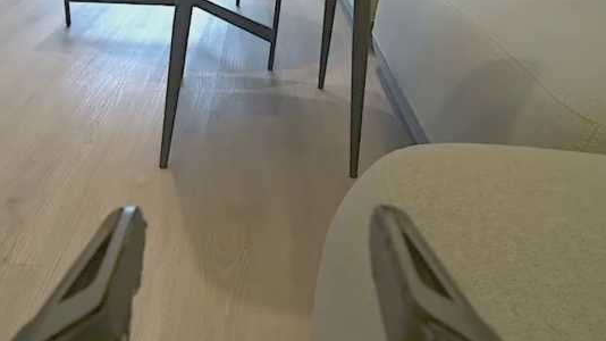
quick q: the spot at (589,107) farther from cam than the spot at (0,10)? Nope
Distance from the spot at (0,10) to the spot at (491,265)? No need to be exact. 1.99 metres
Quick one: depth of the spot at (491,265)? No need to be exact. 0.39 metres
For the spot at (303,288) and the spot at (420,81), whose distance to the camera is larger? The spot at (420,81)
